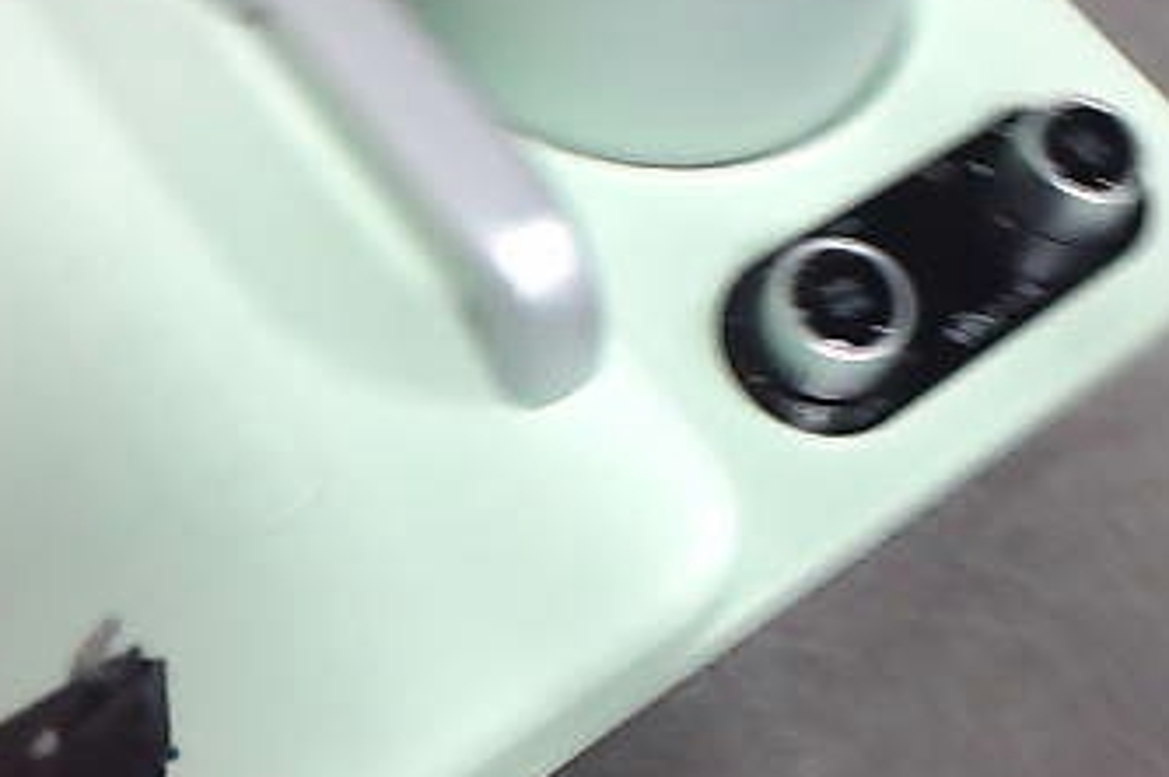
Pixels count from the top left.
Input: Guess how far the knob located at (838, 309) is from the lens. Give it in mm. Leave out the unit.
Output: 360
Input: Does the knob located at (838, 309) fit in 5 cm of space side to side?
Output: Yes.
